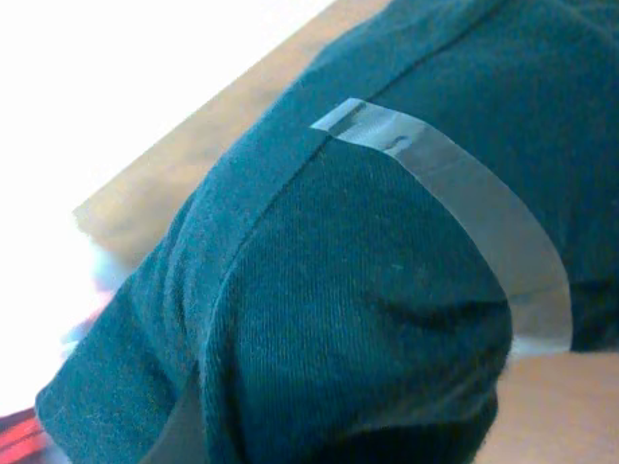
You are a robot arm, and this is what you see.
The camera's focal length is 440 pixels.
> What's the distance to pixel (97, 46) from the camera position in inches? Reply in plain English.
The camera's distance to pixel (97, 46) comes out to 17.0 inches.
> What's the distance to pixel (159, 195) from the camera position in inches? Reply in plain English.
The camera's distance to pixel (159, 195) comes out to 19.7 inches.
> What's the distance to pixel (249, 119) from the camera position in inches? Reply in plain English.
The camera's distance to pixel (249, 119) comes out to 18.7 inches.
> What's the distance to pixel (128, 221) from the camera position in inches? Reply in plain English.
The camera's distance to pixel (128, 221) comes out to 20.0 inches.
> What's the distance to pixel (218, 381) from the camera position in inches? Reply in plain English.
The camera's distance to pixel (218, 381) comes out to 2.8 inches.
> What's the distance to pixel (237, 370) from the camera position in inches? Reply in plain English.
The camera's distance to pixel (237, 370) comes out to 2.9 inches.
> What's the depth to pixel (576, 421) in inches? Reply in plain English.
The estimated depth of pixel (576, 421) from the camera is 9.7 inches.
